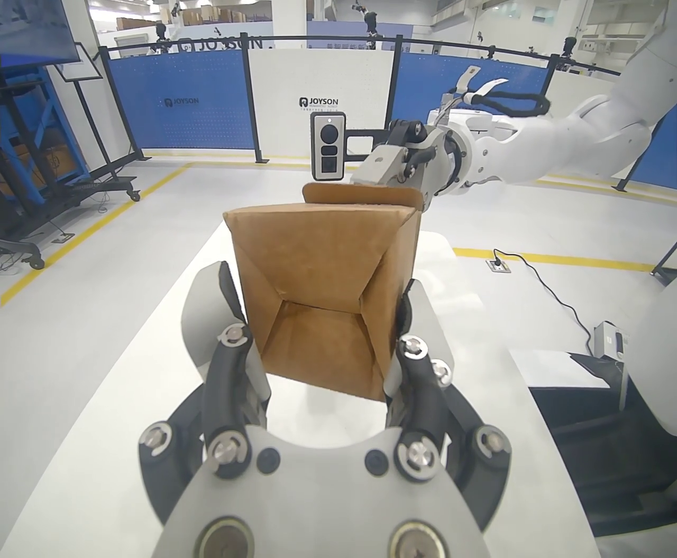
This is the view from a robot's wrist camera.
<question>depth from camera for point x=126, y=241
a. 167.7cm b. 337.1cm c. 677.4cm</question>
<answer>a. 167.7cm</answer>
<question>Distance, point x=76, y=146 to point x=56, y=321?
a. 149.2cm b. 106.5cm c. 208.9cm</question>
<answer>c. 208.9cm</answer>
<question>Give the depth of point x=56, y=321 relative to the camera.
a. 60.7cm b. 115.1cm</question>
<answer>b. 115.1cm</answer>
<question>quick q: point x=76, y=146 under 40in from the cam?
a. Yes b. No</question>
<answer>b. No</answer>
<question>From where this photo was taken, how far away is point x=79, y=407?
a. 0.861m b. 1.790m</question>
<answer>a. 0.861m</answer>
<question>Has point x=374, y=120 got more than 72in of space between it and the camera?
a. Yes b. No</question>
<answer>a. Yes</answer>
